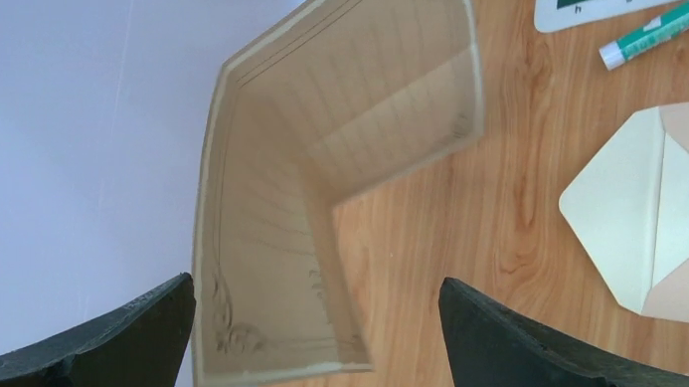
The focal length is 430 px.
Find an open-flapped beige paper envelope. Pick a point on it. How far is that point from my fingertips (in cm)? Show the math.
Where the fingertips would meet: pixel (316, 284), depth ~ 14.9 cm
Open-flapped beige paper envelope: pixel (648, 199), depth ~ 32.5 cm
Ahead = object depth - fingertip depth = 32.5 - 14.9 = 17.6 cm
Right of the fingertips ~ 25.2 cm
Down from the fingertips ~ -4.4 cm
Distance = sqrt(ahead**2 + right**2 + down**2) = sqrt(17.6**2 + 25.2**2 + (-4.4)**2) = 31.1 cm
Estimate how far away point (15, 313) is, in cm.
44.0
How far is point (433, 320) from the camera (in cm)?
44.2
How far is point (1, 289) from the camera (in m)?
0.431
